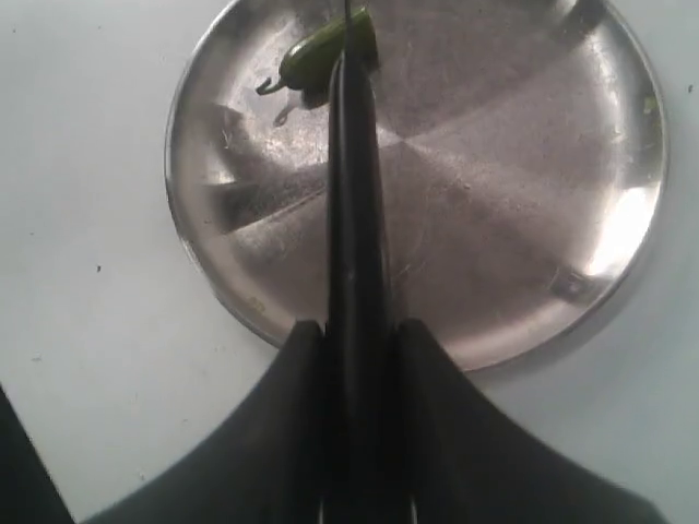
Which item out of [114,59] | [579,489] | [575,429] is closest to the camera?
[579,489]

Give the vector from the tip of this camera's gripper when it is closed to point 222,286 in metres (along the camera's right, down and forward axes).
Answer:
(-0.067, -0.007, 0.162)

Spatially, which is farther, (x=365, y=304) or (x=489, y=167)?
(x=489, y=167)

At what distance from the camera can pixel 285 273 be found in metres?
0.28

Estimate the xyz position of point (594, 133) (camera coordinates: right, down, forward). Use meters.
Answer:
(0.135, -0.056, 0.296)

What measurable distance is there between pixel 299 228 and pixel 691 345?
0.665 feet

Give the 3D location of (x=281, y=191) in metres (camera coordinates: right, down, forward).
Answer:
(-0.037, -0.025, 0.300)

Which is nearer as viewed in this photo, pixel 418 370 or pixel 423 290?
pixel 418 370

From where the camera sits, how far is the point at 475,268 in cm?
28.1

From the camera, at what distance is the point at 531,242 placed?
0.28 meters

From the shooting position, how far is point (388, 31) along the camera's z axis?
12.78 inches

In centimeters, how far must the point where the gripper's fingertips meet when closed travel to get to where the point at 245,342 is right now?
17.2

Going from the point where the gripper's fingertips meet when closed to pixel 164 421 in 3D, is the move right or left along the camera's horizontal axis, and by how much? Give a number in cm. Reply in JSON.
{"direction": "left", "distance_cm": 9.4}

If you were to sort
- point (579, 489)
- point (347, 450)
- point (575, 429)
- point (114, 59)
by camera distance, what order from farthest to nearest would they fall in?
1. point (114, 59)
2. point (575, 429)
3. point (347, 450)
4. point (579, 489)

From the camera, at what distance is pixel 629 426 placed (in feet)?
0.83

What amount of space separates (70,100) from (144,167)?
73mm

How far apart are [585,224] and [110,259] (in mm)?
260

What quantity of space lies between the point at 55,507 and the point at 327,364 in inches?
9.27

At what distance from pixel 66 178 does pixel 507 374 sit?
0.28 m

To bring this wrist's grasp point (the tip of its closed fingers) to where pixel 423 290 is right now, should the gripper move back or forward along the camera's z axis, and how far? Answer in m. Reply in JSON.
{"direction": "forward", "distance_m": 0.157}

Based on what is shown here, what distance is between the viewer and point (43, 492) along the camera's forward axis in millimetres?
267

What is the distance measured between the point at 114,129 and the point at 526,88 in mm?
248

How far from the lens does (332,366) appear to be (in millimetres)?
106

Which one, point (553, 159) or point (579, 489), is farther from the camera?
point (553, 159)

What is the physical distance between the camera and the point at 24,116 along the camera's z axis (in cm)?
34.3

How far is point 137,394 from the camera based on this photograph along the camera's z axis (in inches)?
11.00

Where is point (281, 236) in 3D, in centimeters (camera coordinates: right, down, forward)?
(-3.6, 0.0, 29.2)
